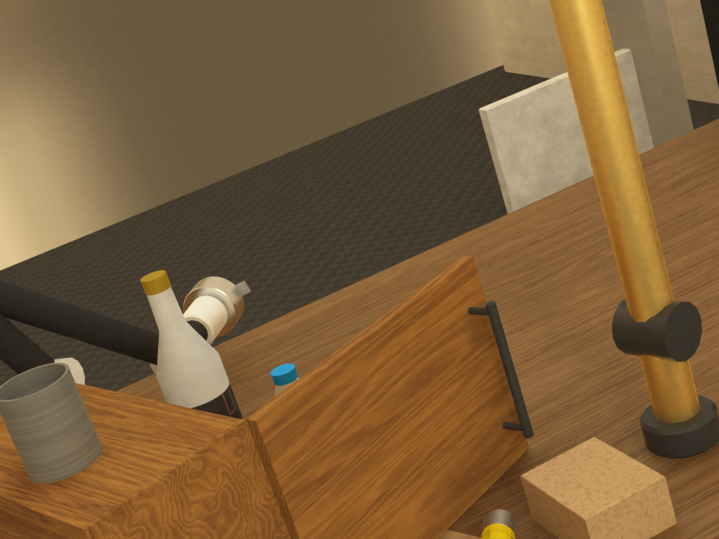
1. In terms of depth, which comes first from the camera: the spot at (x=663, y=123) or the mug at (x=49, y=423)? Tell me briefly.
The mug at (x=49, y=423).
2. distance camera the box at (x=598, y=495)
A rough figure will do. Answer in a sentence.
It's 1.2 m away.
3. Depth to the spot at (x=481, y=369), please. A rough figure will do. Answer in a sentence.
I'd say 1.3 m.
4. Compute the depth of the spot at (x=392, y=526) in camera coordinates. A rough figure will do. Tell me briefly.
Estimated at 1.2 m.
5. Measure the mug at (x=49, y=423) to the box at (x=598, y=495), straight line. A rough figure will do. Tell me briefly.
Approximately 0.5 m.
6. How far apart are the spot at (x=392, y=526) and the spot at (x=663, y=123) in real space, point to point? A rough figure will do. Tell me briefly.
Looks like 2.9 m.
